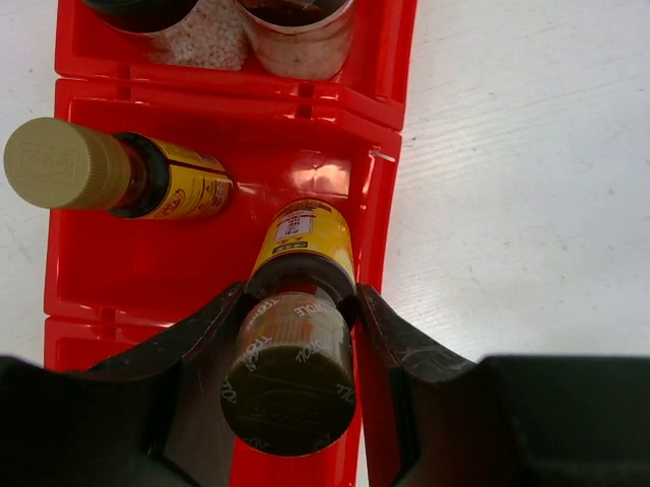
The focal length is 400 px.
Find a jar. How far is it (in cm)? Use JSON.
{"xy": [306, 45], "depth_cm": 19.7}
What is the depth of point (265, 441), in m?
0.08
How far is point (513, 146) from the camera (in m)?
0.27
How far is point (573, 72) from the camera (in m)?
0.26
